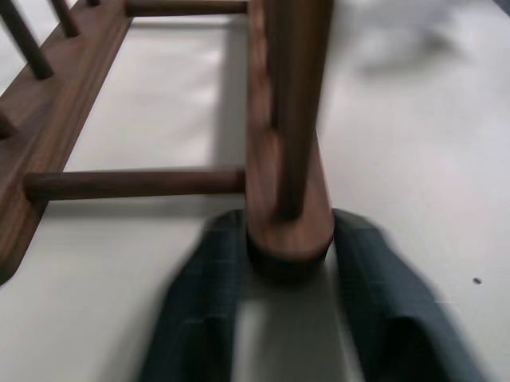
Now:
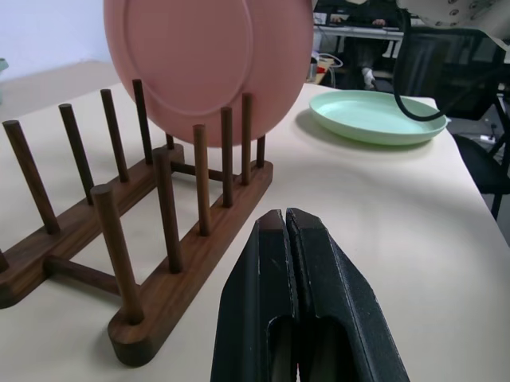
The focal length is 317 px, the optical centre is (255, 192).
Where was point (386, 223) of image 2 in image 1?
[392, 41]
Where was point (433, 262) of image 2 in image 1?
[459, 78]
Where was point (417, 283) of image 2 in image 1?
[449, 104]
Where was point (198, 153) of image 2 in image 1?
out of view
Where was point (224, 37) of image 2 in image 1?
out of view
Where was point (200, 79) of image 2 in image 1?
out of view
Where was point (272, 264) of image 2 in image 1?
on the gripper
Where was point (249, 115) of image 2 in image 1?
out of view
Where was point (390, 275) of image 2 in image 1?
[416, 99]
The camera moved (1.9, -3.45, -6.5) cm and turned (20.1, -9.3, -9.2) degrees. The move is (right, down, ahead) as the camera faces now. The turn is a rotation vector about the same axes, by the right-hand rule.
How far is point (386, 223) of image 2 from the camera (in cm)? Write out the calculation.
In image 1: (392, 41)
Lens distortion: small
With the camera's turn undone = (392, 41) rotated by (-20.1, 9.3, 9.2) degrees = (457, 182)
Parallax in x = 457 - 386 = 71 px
Pixels from centre = 457 - 255 = 202 px
Depth = (focal length × move right - pixels from centre × move ahead) / parallax = (317 × 1.9 - 202 × (-6.5)) / 71 = (602.3 - (-1313)) / 71 = 1915.3 / 71 = 27.0 cm
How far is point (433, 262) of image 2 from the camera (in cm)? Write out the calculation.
In image 1: (459, 78)
Lens distortion: small
With the camera's turn undone = (459, 78) rotated by (-20.1, 9.3, 9.2) degrees = (537, 227)
Parallax in x = 537 - 433 = 104 px
Pixels from centre = 537 - 255 = 282 px
Depth = (focal length × move right - pixels from centre × move ahead) / parallax = (317 × 1.9 - 282 × (-6.5)) / 104 = (602.3 - (-1833)) / 104 = 2435.3 / 104 = 23.4 cm
